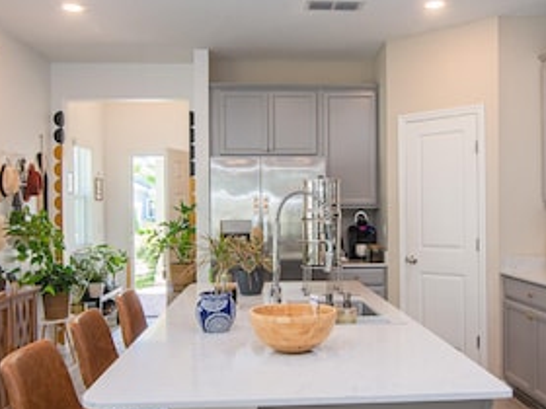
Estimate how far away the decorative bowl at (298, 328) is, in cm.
185.8
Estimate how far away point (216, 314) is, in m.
2.262
